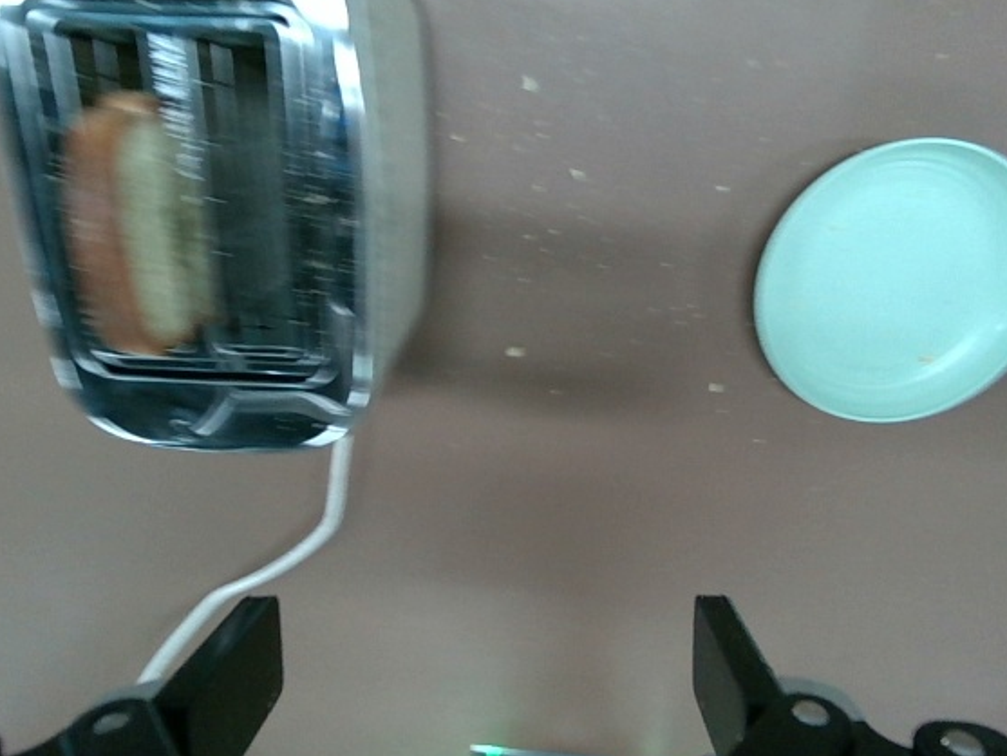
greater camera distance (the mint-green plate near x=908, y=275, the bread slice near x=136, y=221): The mint-green plate
